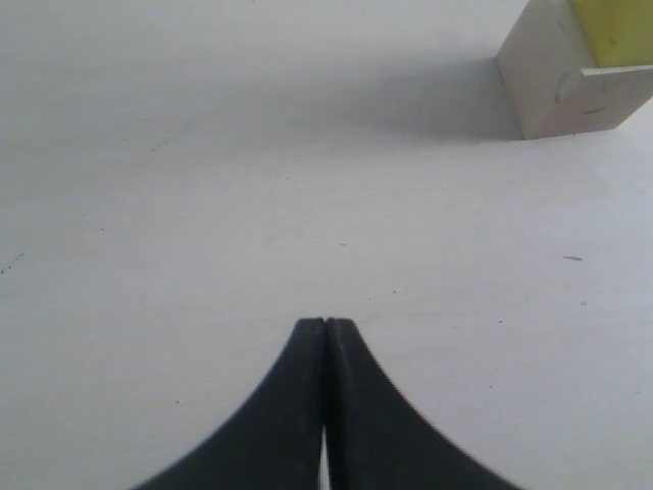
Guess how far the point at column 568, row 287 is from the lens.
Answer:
35.3 cm
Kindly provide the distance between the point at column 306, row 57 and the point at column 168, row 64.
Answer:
10.7 cm
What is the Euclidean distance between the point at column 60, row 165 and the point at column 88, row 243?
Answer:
6.2 cm
